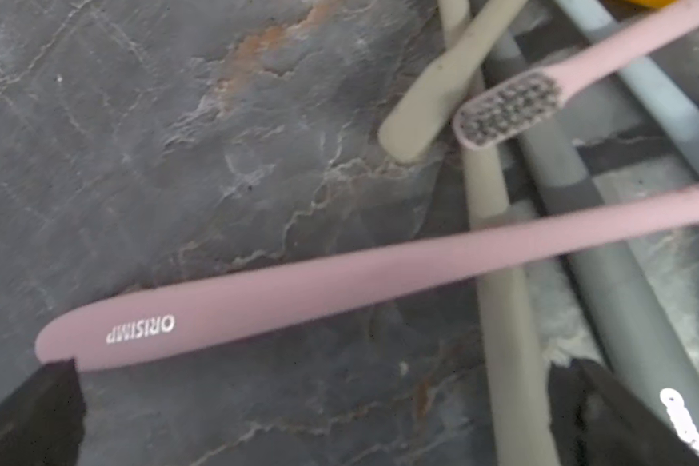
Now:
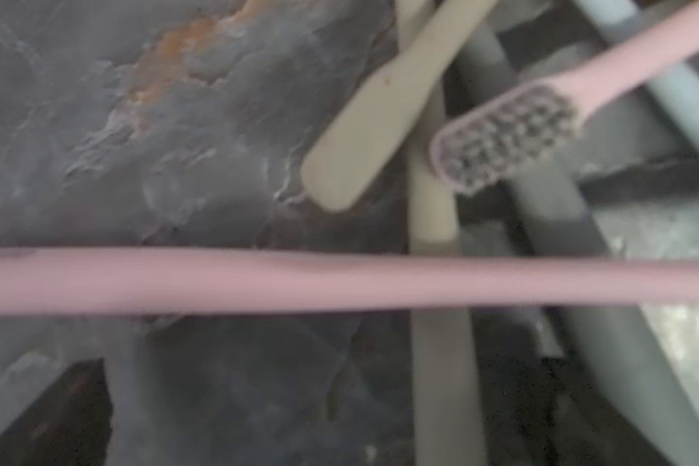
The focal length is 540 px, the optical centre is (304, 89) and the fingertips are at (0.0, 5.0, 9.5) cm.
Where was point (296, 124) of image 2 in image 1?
[347, 106]
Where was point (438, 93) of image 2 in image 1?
[478, 80]
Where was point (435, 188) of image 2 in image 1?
[476, 154]
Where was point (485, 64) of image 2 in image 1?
[505, 59]
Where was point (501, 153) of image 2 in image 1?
[505, 118]
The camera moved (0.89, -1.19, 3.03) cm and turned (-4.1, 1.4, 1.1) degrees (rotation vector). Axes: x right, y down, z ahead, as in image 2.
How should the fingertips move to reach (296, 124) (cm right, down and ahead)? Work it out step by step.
In image 1: (347, 106)
Lens distortion: small
Corrected for the turn = (347, 106) rotated by (4.1, -1.4, -1.1) degrees = (334, 67)
Shift in y = 67 - 124 = -57 px
Pixels from centre = 67 - 89 = -22 px
Depth = (focal length * move down - pixels from centre * move ahead) / shift = (540 * (-1.19) - (-22) * 3.03) / (-57) = (-642.6 - (-66.66)) / (-57) = -575.94 / (-57) = 10.1 cm
Right of the camera = (x - centre x) * depth / focal length = (296 - 304) * 10.1 / 540 = -0.1 cm
Down from the camera = (y - centre y) * depth / focal length = (124 - 89) * 10.1 / 540 = 0.7 cm
Offset = (right, down, depth) - fingertips = (-0.1, 0.7, 10.1) - (0.0, 5.0, 9.5) = (-0.1, -4.3, 0.6) cm
Would the fingertips close on that exact spot? no
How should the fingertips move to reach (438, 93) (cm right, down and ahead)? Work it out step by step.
In image 1: (478, 80)
Lens distortion: small
Corrected for the turn = (478, 80) rotated by (4.1, -1.4, -1.1) degrees = (464, 38)
Shift in y = 38 - 93 = -55 px
Pixels from centre = 38 - 89 = -51 px
Depth = (focal length * move down - pixels from centre * move ahead) / shift = (540 * (-1.19) - (-51) * 3.03) / (-55) = (-642.6 - (-154.53)) / (-55) = -488.07 / (-55) = 8.9 cm
Right of the camera = (x - centre x) * depth / focal length = (438 - 304) * 8.9 / 540 = 2.2 cm
Down from the camera = (y - centre y) * depth / focal length = (93 - 89) * 8.9 / 540 = 0.1 cm
Offset = (right, down, depth) - fingertips = (2.2, 0.1, 8.9) - (0.0, 5.0, 9.5) = (2.2, -4.9, -0.6) cm
Would the fingertips close on that exact spot? no
